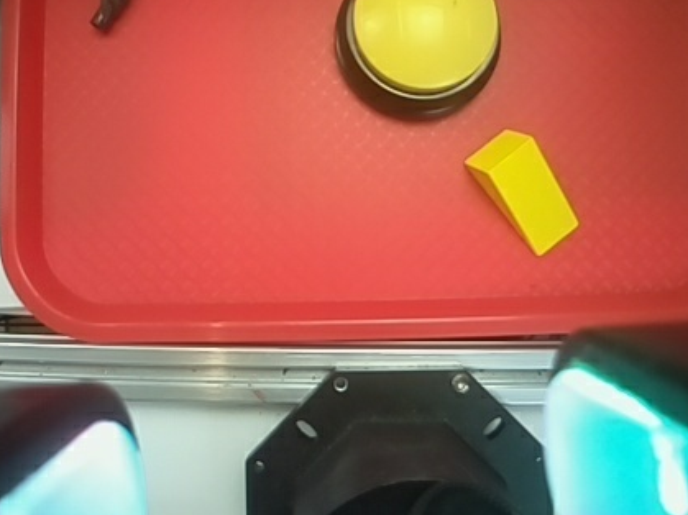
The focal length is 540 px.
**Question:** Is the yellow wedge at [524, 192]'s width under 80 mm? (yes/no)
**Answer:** Yes

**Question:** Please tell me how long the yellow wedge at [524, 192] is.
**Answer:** Approximately 65 mm.

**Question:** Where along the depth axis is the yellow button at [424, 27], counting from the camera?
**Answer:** About 259 mm from the camera.

